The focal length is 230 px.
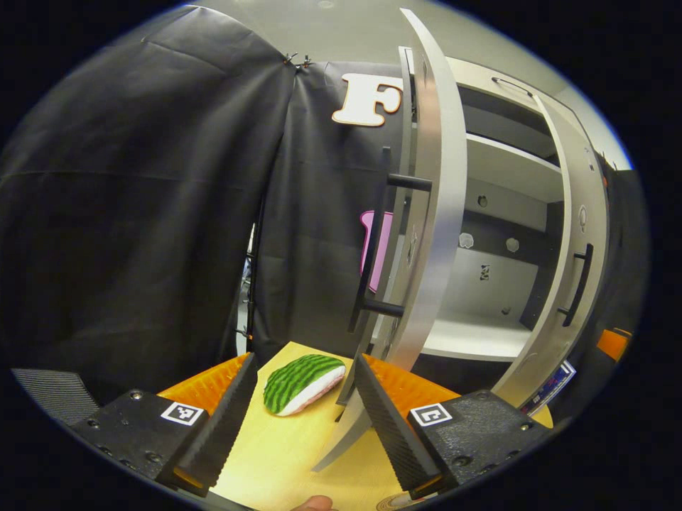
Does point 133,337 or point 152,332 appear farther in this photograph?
point 152,332

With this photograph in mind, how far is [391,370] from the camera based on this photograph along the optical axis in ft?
0.377

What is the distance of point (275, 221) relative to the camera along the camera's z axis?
2.277 feet

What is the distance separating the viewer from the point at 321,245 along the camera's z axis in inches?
29.24

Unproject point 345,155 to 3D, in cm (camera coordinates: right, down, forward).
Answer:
(2.4, -37.0, 68.0)

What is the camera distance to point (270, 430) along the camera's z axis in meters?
0.358

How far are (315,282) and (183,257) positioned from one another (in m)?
0.441

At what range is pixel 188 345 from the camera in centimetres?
48.7

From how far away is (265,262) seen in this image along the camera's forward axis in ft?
2.316

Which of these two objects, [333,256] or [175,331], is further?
[333,256]

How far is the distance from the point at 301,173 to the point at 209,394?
75.1 cm

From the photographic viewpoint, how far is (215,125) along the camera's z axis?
42.1 cm

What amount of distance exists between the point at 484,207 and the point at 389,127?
0.407 metres

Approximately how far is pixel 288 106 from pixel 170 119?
48.2cm

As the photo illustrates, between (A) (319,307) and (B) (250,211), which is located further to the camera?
(A) (319,307)

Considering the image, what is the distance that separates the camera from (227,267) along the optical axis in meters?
0.598

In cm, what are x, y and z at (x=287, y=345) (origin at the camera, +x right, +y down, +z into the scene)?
(-19.9, 39.7, 80.0)

